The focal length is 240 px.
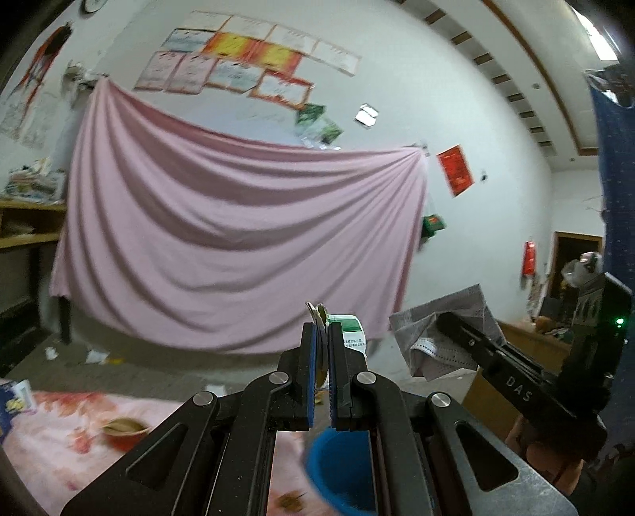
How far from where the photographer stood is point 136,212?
0.798 metres

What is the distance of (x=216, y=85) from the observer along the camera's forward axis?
870 mm

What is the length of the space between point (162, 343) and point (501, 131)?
125.83 inches

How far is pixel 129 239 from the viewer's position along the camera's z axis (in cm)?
78.3

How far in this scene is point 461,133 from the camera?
1454 millimetres

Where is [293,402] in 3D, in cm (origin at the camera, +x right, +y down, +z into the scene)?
(-0.8, 4.4, 7.1)

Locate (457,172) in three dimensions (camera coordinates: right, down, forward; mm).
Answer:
(1009, -689, 1467)

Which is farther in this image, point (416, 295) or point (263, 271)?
point (416, 295)

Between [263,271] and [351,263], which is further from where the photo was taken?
[351,263]

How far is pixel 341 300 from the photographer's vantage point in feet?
3.889

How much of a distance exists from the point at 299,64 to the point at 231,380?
68.60 inches

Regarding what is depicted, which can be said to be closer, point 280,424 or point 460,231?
point 280,424

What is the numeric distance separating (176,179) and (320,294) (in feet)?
2.758

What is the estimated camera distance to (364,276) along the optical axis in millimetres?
1216

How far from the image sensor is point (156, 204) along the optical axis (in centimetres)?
83.0

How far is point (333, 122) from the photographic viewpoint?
1111 millimetres

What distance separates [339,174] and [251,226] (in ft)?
1.603
